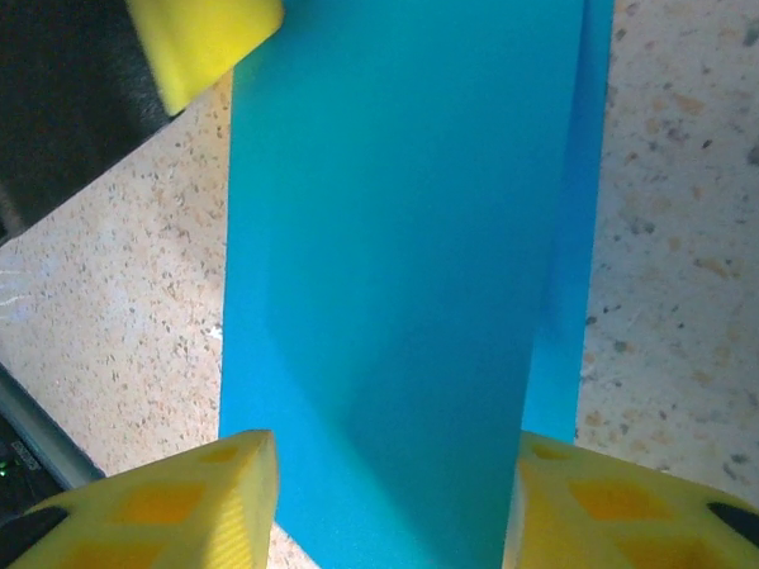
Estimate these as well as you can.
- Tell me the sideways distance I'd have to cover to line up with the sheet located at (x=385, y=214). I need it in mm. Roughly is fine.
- Roughly 1 mm to the right.
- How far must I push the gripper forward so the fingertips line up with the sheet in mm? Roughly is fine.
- 35 mm ahead.
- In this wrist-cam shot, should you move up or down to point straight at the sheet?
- Move up in the image.
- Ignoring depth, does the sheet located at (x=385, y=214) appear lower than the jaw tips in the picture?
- No.
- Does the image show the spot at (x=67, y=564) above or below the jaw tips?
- The spot at (x=67, y=564) appears below the jaw tips in the image.
